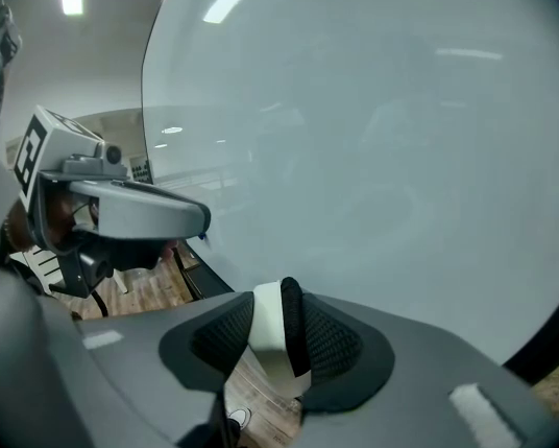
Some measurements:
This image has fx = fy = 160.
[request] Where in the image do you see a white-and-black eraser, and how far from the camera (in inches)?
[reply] (266, 329), 4 inches
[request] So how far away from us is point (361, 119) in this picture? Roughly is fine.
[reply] 4 inches.
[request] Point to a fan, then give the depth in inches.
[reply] I can't spot any fan.
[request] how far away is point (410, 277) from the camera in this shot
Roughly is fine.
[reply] 4 inches.
